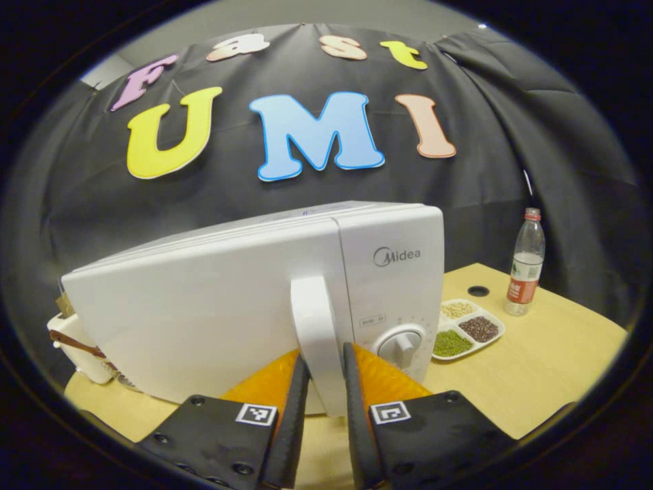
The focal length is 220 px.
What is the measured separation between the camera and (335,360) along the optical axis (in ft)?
0.38

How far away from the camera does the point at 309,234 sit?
130 mm

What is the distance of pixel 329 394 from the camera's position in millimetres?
122

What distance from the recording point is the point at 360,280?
0.14 metres

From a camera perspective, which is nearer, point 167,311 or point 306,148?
point 167,311

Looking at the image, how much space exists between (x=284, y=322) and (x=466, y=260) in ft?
2.35

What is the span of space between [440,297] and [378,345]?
2.63 inches

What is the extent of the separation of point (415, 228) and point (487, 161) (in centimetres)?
83.5

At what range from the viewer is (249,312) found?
0.450ft

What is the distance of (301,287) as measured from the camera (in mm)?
129

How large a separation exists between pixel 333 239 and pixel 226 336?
11.6 centimetres

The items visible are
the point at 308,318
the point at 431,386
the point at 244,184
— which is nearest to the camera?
the point at 308,318

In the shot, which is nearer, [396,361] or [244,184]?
[396,361]

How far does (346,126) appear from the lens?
21.79 inches

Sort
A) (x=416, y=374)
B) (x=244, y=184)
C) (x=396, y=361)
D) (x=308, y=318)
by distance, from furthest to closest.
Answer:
(x=244, y=184), (x=416, y=374), (x=396, y=361), (x=308, y=318)

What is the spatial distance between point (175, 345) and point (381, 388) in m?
0.17

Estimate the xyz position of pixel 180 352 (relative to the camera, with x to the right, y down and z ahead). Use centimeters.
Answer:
(-13.1, 10.9, 13.9)

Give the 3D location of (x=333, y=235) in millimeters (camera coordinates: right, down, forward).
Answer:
(4, -6, 131)

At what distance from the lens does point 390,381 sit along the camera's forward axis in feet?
0.30

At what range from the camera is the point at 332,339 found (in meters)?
0.11

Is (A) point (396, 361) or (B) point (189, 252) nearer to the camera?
(B) point (189, 252)

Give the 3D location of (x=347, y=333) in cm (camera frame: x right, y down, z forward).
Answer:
(1.6, 7.5, 14.9)

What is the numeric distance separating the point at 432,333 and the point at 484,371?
0.20 metres
